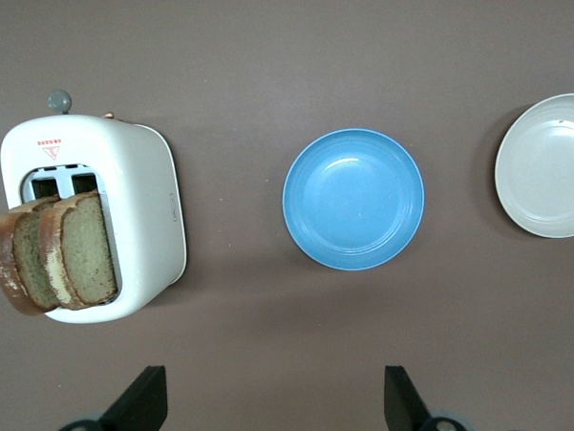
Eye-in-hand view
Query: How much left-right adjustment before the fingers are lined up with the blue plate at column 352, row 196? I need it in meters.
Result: 0.085 m right
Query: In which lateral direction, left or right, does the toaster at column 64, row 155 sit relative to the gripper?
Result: Left
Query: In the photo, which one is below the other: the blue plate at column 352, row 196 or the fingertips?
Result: The fingertips
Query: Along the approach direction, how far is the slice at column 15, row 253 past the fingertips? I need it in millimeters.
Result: 157 mm
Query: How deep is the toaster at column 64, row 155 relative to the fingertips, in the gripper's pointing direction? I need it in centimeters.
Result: 21.7 cm
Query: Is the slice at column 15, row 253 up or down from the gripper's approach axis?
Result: Up
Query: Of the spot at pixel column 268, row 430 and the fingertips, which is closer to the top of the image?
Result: The fingertips
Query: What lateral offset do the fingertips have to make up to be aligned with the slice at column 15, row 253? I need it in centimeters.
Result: 23.7 cm left
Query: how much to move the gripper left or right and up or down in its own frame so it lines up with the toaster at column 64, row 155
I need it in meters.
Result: 0.228 m left, then 0.122 m up
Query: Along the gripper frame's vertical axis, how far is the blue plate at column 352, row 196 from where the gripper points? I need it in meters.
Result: 0.083 m up
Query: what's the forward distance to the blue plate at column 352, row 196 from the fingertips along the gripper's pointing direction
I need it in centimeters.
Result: 37.8 cm
